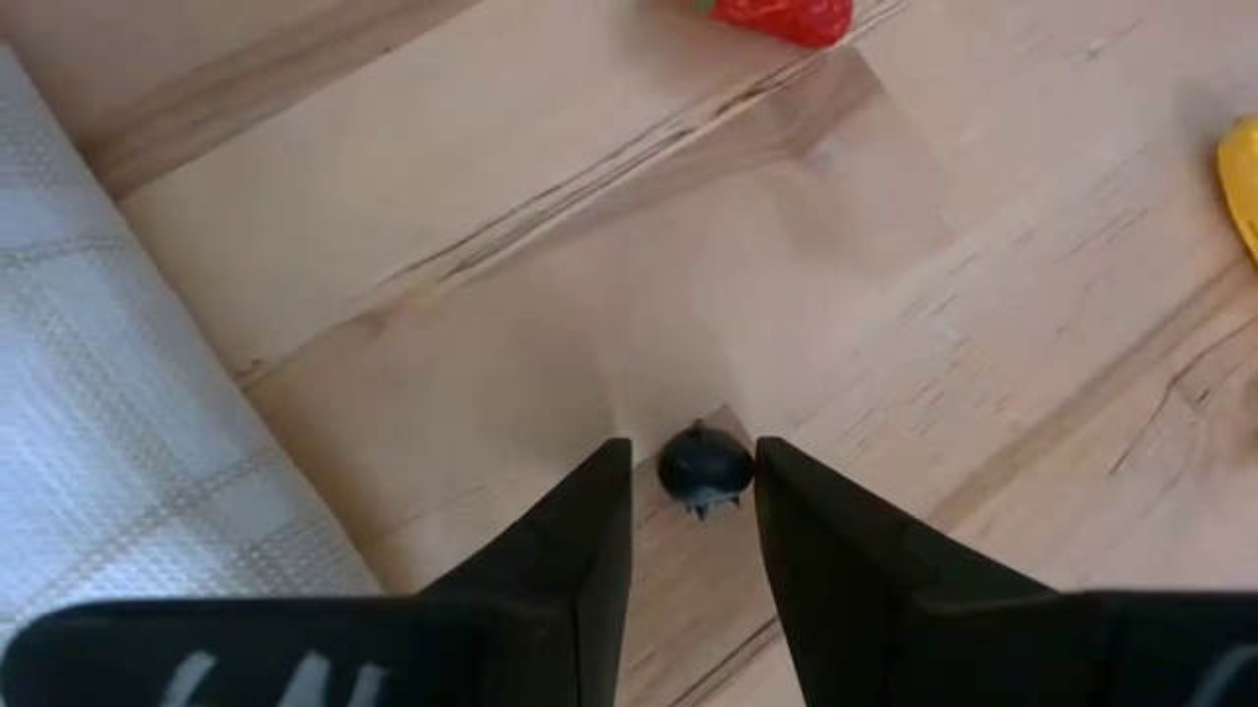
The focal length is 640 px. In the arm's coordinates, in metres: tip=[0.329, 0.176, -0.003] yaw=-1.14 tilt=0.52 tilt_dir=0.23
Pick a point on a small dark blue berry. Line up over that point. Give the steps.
Small dark blue berry: at (704, 460)
Going straight down, the gripper lands at: (703, 462)
Offset right in the picture ≈ -0.001 m
Offset up in the picture ≈ 0.000 m
Picture right, in the arm's axes = (cos(yaw), sin(yaw)) = (cos(-1.14), sin(-1.14)) = (0.418, -0.909)
Picture up, in the arm's axes = (-sin(yaw), cos(yaw)) = (0.909, 0.418)
Move = offset right · picture right + offset up · picture up = -0.001 · (0.418, -0.909) + 0.000 · (0.909, 0.418) = (0.000, 0.001) m
Target = tip + move = (0.329, 0.176) + (0.000, 0.001) = (0.329, 0.177) m
Distance to move = √(0.000² + 0.001²) = 0.001 m
Lined up already (within 0.02 m)? 0.001 < 0.02, so yes
